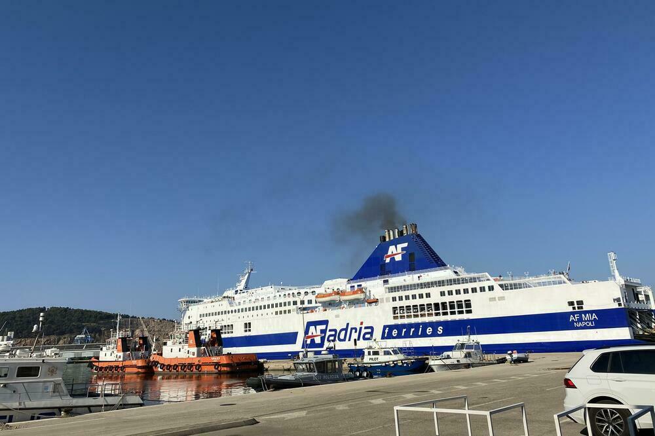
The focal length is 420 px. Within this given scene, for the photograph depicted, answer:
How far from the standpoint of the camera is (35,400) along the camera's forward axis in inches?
712

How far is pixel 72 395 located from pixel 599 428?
85.0 feet

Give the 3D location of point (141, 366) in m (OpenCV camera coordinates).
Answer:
(-23.17, 18.51, 52.91)

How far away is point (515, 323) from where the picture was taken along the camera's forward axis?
134 ft

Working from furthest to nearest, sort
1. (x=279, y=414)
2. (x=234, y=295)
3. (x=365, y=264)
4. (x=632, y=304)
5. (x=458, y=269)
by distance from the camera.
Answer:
(x=234, y=295)
(x=365, y=264)
(x=458, y=269)
(x=632, y=304)
(x=279, y=414)

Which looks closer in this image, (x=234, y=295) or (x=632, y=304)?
(x=632, y=304)

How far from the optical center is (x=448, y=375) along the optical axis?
2305cm

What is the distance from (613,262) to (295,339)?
37.5 m

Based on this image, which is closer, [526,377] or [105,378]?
[526,377]

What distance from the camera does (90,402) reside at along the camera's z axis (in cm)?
1939

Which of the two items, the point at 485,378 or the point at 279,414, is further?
the point at 485,378

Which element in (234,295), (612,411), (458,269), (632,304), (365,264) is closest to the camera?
(612,411)

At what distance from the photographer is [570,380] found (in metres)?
7.36

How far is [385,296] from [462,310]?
944 centimetres

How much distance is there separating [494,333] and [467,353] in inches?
366

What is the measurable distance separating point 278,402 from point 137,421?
14.8 ft

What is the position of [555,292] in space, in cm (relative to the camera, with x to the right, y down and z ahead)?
(2102, 687, 3916)

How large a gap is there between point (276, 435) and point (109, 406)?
616 inches

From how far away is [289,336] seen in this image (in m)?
57.8

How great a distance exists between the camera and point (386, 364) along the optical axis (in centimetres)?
3488

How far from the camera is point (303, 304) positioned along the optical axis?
198 ft

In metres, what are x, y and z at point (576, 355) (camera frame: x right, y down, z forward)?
(20.45, 11.26, 34.78)

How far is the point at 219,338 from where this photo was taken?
51.7m
